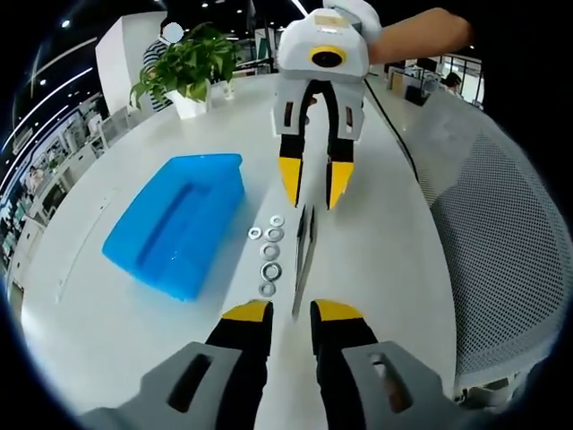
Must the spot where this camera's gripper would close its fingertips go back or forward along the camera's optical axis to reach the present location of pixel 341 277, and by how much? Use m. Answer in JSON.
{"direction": "forward", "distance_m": 0.044}

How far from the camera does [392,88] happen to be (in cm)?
374.4

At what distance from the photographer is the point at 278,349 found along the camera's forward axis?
12.0 cm

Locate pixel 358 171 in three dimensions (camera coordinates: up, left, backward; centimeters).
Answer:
(6.5, -10.1, -26.2)

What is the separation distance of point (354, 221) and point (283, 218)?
3.14 inches

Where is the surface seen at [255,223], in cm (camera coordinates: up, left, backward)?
(-0.9, 3.9, -20.7)

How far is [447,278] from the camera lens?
14.1 cm

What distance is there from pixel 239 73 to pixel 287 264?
3.357 metres

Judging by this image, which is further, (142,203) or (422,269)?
(142,203)

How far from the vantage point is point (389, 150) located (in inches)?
12.09

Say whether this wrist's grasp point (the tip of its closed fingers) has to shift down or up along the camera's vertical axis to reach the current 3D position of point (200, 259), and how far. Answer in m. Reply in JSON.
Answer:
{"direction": "up", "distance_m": 0.019}

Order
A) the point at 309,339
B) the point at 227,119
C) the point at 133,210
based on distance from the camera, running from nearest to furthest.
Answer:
1. the point at 309,339
2. the point at 133,210
3. the point at 227,119

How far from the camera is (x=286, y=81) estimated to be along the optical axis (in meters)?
0.146

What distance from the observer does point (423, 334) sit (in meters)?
0.110

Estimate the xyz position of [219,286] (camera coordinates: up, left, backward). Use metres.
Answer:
(-0.065, 0.065, -0.158)

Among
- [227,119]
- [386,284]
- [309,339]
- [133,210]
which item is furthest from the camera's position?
[227,119]

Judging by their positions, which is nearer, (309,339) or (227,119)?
(309,339)

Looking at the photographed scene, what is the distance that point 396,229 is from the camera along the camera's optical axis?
0.189m

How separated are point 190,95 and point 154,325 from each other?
1.952 feet

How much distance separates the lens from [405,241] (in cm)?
17.8

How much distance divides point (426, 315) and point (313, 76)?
0.241 meters

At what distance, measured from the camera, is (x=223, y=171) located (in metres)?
0.225

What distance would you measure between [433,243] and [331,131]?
169 mm

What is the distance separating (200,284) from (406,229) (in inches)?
8.85

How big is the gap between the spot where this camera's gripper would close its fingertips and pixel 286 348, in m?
0.045

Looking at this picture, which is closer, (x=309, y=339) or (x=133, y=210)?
(x=309, y=339)

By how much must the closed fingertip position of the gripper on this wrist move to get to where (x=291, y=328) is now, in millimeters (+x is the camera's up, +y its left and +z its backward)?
(-31, 3, -17)
